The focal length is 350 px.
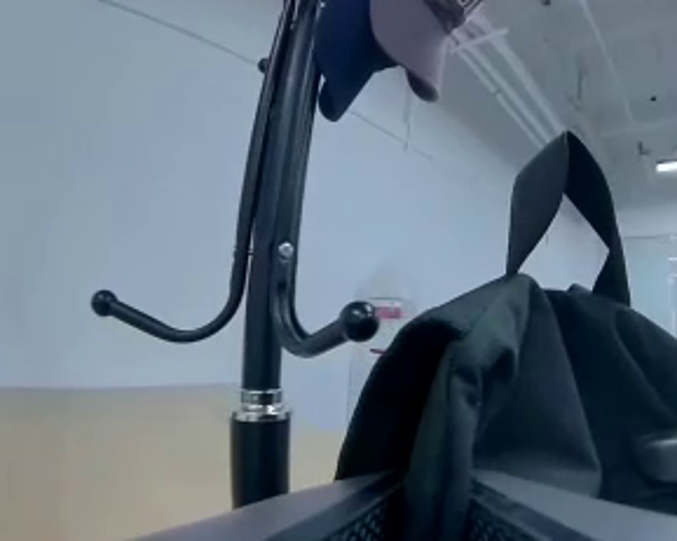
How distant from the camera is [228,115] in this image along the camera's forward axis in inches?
57.46

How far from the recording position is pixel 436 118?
92.90 inches

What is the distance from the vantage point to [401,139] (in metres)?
2.126

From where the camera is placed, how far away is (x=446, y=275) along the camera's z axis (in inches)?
92.45

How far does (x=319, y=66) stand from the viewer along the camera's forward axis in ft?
1.002

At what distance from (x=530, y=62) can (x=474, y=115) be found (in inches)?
28.07

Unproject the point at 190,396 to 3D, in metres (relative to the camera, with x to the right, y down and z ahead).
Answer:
(-0.501, 0.407, 1.125)

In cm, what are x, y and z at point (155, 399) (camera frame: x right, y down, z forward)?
(-58.9, 39.1, 105.3)

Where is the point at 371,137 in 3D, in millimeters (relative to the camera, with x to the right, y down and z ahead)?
(169, -763, 1965)

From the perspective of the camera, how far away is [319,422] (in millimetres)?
1648

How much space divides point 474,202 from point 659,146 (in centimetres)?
328.0

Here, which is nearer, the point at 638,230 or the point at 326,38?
the point at 326,38

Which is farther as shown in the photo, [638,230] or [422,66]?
[638,230]

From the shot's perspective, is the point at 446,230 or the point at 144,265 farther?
the point at 446,230

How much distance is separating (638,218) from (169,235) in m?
5.349

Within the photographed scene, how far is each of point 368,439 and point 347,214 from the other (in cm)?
176.8

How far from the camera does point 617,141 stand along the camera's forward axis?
11.648 feet

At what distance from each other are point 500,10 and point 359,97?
56.64 inches

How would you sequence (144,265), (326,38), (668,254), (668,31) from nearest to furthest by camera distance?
1. (326,38)
2. (144,265)
3. (668,31)
4. (668,254)

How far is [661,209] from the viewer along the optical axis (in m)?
3.560

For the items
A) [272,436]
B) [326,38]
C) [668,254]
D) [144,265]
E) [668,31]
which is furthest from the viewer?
[668,254]

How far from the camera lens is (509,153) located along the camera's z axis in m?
3.046

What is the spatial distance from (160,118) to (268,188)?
1.287 meters
